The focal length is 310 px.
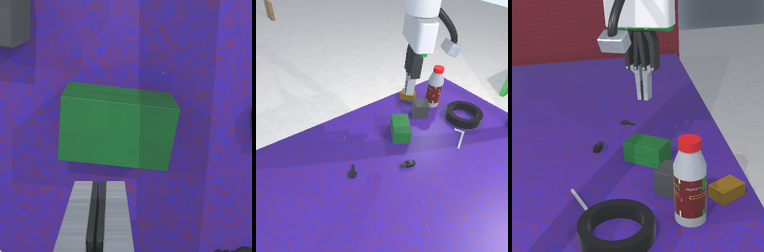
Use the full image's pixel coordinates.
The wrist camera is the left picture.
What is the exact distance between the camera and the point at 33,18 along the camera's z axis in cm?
21.1

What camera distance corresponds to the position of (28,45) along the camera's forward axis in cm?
21.8

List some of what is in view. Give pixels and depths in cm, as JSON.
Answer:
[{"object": "block", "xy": [117, 126], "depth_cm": 20.0}]

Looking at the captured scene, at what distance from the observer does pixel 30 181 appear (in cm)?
25.7

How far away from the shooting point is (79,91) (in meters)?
0.206

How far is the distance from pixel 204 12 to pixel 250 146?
0.360ft

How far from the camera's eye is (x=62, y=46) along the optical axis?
219mm

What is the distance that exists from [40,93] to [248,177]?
18.0 centimetres

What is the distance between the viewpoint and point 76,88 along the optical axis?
212mm

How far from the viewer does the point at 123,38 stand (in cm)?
21.8

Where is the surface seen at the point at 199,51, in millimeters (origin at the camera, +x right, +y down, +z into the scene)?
(52, -52, 223)

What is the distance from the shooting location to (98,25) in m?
0.214

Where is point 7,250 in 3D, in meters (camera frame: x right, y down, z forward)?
(-0.110, 0.115, 0.283)

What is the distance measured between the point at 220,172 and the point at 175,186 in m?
0.039

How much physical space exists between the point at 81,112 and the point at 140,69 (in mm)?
58
